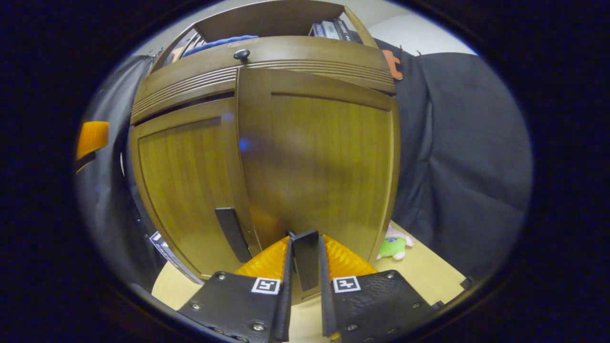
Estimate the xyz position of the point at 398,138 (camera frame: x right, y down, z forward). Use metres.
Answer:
(0.124, -0.056, 0.172)

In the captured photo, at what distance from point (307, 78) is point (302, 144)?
71mm

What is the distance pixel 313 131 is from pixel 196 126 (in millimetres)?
121

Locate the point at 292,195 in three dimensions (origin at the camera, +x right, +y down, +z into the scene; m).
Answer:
(-0.012, 0.021, 0.142)

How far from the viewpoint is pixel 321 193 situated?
0.499 feet

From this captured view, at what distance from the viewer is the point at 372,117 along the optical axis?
5.99 inches

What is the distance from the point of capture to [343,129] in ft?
0.47

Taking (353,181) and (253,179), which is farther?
(353,181)

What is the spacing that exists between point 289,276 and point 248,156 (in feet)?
0.35

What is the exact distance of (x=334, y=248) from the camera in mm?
110

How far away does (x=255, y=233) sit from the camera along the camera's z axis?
0.469 feet

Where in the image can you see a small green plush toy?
(394, 246)

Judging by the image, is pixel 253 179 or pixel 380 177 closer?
pixel 253 179

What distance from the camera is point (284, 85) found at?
0.11m

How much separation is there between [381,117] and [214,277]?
228 millimetres

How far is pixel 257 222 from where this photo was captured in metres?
0.14

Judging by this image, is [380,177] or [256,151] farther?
[380,177]

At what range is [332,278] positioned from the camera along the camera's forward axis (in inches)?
2.80
